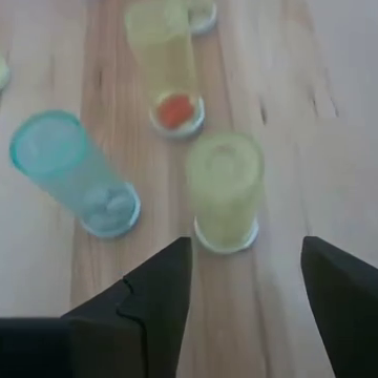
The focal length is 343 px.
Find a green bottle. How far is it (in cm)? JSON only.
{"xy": [74, 174], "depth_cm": 10.2}
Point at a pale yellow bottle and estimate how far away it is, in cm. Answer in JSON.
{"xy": [225, 191], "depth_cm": 9.5}
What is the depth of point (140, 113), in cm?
17.5
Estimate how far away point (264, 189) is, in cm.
15.7
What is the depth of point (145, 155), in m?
0.166
